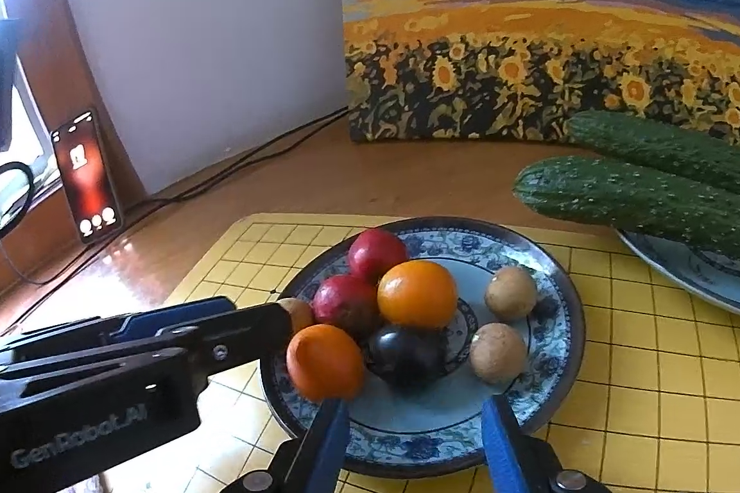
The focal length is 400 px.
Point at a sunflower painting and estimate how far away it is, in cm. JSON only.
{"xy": [577, 2], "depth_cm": 24.6}
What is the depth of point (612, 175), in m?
0.165
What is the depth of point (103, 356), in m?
0.075
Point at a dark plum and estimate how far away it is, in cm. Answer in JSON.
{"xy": [407, 355], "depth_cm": 15.0}
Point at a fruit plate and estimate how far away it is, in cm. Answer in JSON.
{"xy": [539, 387], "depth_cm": 14.8}
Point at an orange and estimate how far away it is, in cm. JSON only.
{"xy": [325, 361], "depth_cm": 14.6}
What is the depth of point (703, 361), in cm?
14.8
